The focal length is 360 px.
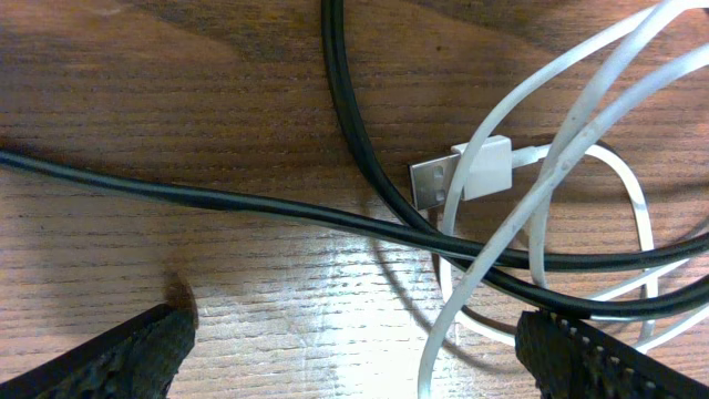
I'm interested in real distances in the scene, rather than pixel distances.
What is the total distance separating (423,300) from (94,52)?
4.02 inches

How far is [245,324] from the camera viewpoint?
0.102 m

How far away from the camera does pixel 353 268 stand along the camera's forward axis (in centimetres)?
10.1

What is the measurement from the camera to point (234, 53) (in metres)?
0.078

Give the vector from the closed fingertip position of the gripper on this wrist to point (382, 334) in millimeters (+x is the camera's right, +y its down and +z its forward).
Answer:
(9, 7, 15)

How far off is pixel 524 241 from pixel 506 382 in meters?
0.057

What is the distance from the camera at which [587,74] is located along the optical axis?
9.1 centimetres

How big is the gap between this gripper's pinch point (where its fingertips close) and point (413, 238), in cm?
2.8

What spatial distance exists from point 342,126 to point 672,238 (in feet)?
0.368

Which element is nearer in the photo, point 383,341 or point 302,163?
point 302,163

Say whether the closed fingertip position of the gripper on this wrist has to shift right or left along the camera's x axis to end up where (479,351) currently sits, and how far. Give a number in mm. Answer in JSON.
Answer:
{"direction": "right", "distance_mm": 41}

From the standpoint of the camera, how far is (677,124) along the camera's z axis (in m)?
0.100

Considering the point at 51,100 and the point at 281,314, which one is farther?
the point at 281,314

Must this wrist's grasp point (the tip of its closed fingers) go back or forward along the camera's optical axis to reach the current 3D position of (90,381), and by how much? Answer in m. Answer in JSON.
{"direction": "back", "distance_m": 0.034}

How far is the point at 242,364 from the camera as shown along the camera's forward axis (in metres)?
0.106

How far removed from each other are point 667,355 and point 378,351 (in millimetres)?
112

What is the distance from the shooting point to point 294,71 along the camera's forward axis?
81mm

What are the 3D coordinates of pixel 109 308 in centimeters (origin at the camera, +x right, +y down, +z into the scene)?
(-6.6, 2.9, 9.4)

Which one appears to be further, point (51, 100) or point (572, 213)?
point (572, 213)

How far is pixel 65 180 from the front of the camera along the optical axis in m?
0.080

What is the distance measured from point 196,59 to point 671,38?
4.57 inches

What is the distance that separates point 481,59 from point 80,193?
10.0 centimetres

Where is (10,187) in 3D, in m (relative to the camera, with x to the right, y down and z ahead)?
(-0.079, -0.003, 0.081)

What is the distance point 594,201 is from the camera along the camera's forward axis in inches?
4.13

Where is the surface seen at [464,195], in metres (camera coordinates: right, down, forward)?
(0.028, -0.001, 0.095)
